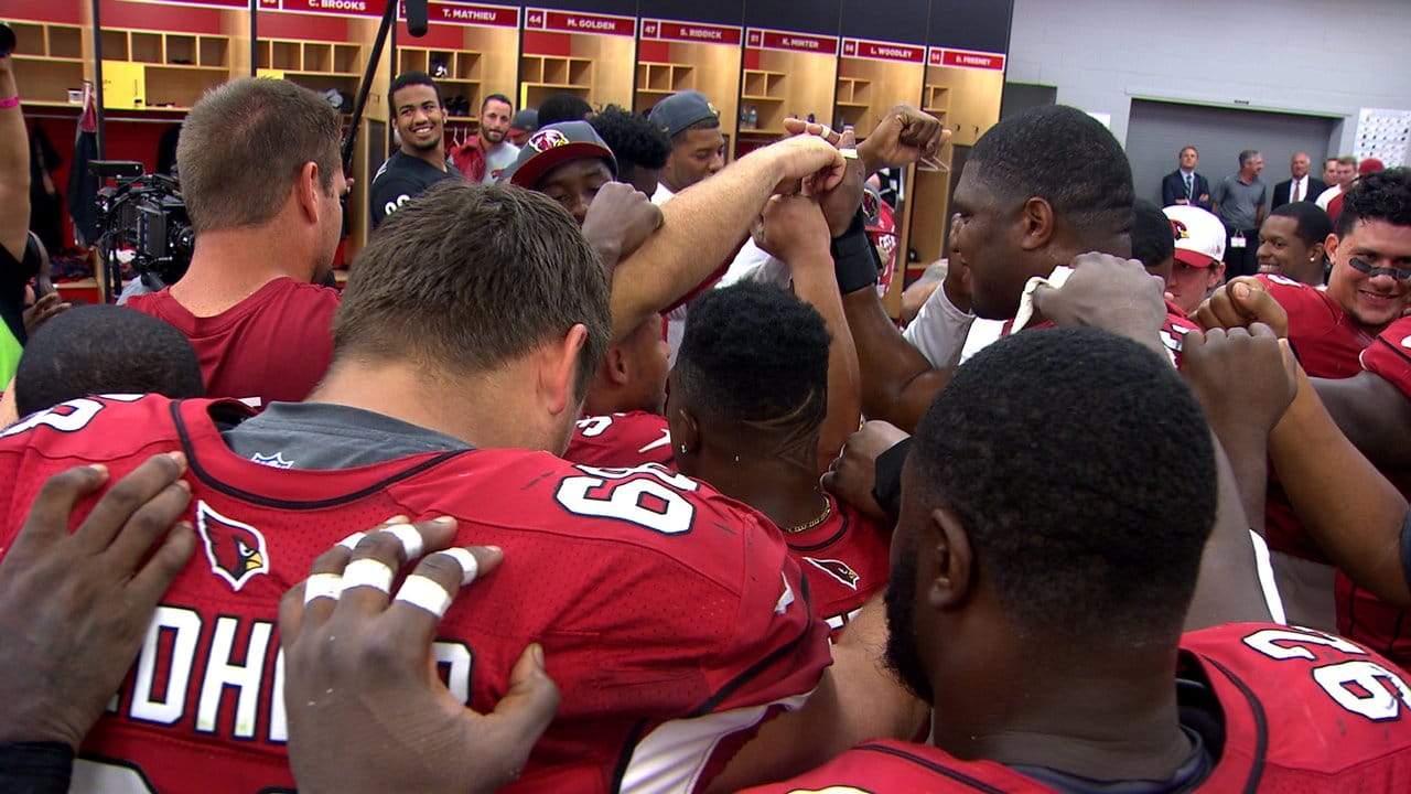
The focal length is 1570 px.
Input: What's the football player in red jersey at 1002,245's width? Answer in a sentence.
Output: My estimate is 0.52 metres.
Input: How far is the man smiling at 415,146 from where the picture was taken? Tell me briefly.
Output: 4.54 metres.
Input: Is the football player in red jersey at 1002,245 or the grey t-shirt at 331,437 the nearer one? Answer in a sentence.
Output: I'd say the grey t-shirt.
